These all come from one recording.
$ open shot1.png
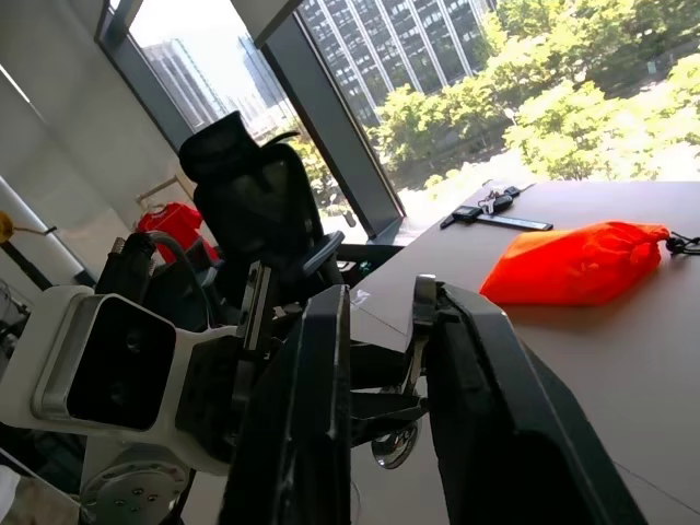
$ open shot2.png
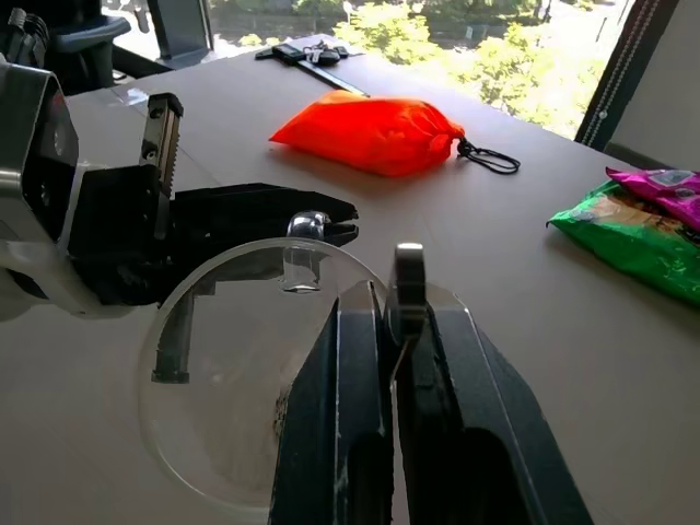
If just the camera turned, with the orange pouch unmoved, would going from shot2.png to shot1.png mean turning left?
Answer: Yes
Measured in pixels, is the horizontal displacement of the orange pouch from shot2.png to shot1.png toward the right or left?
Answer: Right
